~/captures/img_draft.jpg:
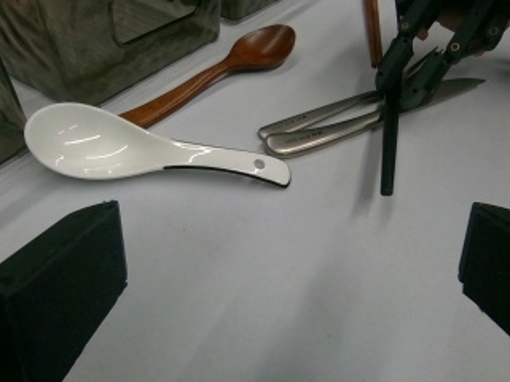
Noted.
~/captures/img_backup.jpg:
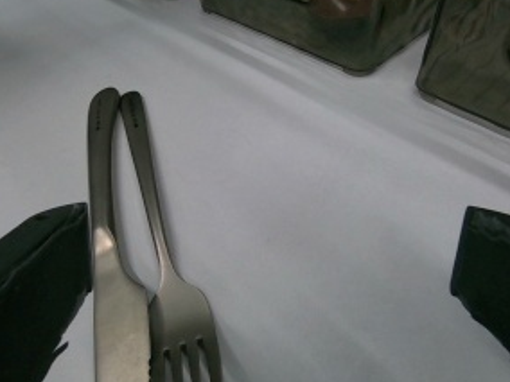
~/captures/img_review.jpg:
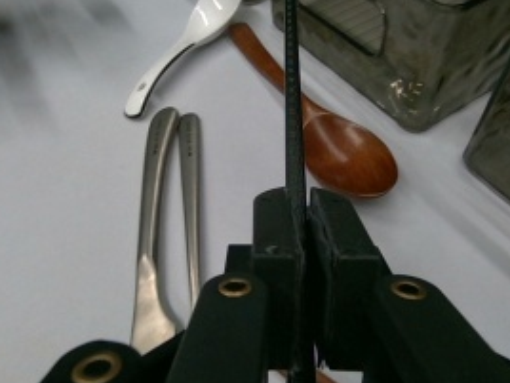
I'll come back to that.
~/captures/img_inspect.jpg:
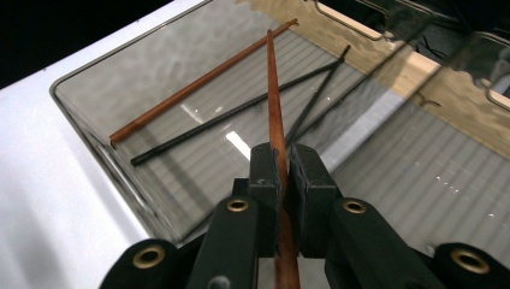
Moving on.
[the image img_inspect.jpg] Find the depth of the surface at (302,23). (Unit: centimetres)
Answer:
about 31.1 centimeters
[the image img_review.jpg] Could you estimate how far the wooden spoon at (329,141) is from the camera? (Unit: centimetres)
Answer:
about 21.3 centimeters
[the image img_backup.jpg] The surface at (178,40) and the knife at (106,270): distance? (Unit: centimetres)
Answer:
about 17.8 centimeters
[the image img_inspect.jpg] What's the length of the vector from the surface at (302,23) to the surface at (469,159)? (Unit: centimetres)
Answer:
about 22.1 centimeters
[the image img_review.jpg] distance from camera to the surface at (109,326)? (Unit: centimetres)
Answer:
about 18.4 centimeters
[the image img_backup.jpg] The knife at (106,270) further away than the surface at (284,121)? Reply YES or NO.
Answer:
NO
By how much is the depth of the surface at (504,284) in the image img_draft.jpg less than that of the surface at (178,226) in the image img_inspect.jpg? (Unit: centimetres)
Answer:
13.3 centimeters
